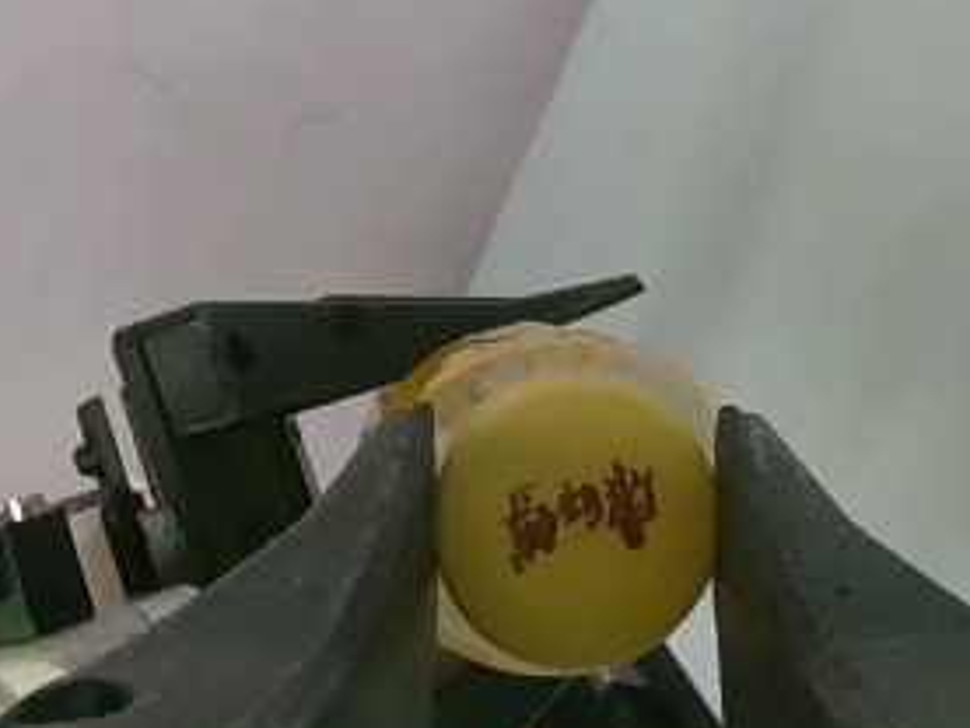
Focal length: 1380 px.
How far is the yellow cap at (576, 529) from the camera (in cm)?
13.0
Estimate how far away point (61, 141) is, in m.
0.790
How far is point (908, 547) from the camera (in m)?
0.475
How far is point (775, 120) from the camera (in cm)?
61.8
